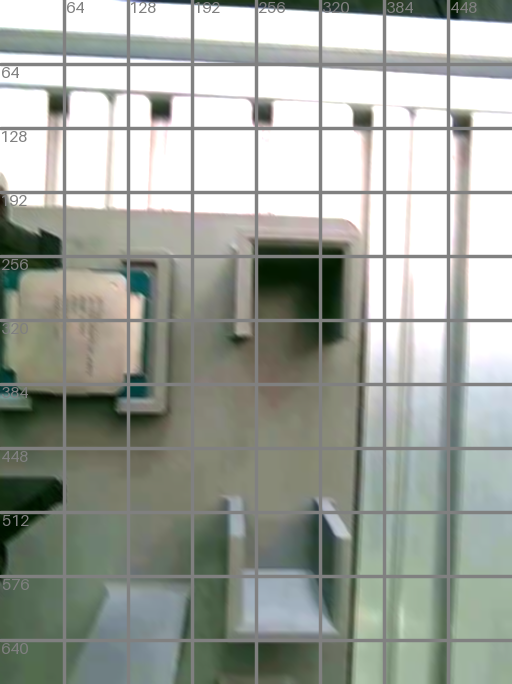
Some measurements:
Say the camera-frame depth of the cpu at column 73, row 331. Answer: The camera is 7.1 inches from the cpu at column 73, row 331.
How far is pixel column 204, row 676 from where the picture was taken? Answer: It's 7.8 inches away.
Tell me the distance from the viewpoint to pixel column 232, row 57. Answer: Its depth is about 8.2 inches.
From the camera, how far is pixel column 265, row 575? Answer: It's roughly 7.7 inches from the lens.
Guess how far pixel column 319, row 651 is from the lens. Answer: Roughly 7.9 inches from the viewpoint.
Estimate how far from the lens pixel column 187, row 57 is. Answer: I'd estimate 8.2 inches.
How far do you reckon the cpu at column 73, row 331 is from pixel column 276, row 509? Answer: Somewhere around 3.9 inches.
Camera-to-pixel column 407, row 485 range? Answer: Estimated at 8.2 inches.
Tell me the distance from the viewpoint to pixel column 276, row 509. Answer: Somewhere near 7.9 inches.
